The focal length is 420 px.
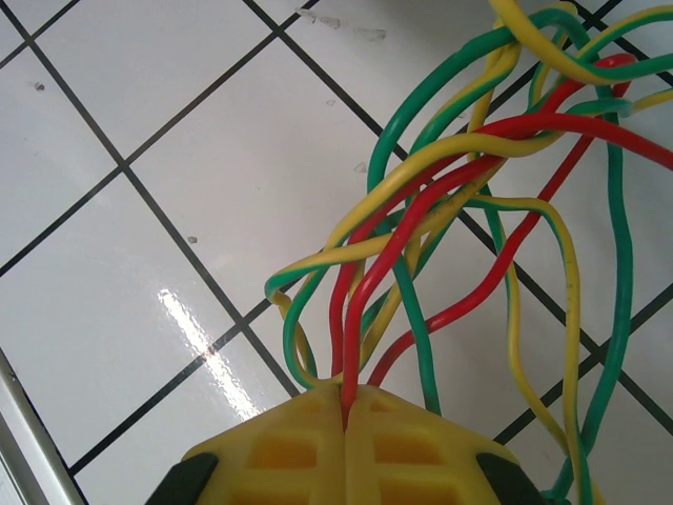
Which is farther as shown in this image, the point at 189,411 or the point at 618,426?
the point at 189,411

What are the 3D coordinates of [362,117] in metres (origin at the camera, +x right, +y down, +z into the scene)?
(0.012, -0.063, 0.186)

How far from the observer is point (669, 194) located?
0.160 metres

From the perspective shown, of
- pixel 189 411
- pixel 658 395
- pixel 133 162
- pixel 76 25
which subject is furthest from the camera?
pixel 76 25

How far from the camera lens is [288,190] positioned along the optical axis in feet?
0.608

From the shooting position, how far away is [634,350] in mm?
153

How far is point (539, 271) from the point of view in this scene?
6.41 inches

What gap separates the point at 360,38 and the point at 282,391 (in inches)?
6.40

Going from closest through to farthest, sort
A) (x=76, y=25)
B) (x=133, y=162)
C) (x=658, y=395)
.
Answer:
(x=658, y=395)
(x=133, y=162)
(x=76, y=25)

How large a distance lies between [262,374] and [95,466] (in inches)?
3.30

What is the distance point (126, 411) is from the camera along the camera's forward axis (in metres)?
0.179

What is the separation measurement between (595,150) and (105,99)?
23.0 cm

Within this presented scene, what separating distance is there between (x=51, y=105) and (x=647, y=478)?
0.310 meters

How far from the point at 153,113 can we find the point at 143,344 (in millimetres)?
112

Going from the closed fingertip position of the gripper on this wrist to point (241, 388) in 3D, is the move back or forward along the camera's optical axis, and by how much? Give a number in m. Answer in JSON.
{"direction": "forward", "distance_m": 0.080}

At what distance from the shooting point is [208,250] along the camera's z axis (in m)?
0.186

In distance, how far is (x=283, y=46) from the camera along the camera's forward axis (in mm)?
199

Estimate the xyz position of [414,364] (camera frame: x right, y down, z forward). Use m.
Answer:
(0.031, 0.042, 0.164)

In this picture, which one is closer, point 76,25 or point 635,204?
point 635,204

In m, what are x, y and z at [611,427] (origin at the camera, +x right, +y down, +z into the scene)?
(0.100, 0.062, 0.149)

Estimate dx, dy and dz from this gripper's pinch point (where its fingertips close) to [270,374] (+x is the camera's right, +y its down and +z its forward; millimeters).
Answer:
(-29, 14, 79)

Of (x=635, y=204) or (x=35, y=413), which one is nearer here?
(x=635, y=204)

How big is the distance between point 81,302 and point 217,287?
2.65 inches

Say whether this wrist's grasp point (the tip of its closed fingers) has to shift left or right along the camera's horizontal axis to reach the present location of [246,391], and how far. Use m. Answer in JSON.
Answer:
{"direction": "left", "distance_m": 0.039}

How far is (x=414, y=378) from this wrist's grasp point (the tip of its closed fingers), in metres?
0.077

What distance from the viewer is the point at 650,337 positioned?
0.153 meters

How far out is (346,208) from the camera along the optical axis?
180mm
